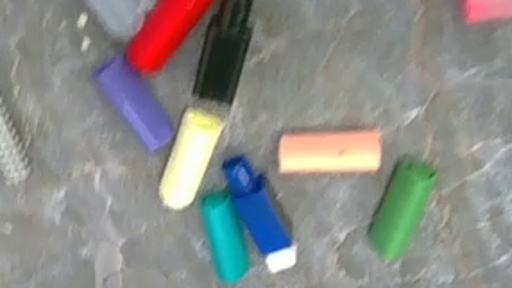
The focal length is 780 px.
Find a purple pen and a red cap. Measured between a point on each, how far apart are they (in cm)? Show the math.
Purple pen: at (120, 83), depth ≈ 23.6 cm
Red cap: at (179, 11), depth ≈ 22.1 cm
Gap in the image plane ≈ 2.5 cm
Depth gap = 23.6 − 22.1 = 1.5 cm
Total distance = √(gap in the image plane² + depth gap²) = √(2.5² + 1.5²) = 2.9 cm
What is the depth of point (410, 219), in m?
0.242
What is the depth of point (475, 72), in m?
0.223
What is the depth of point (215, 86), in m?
0.228
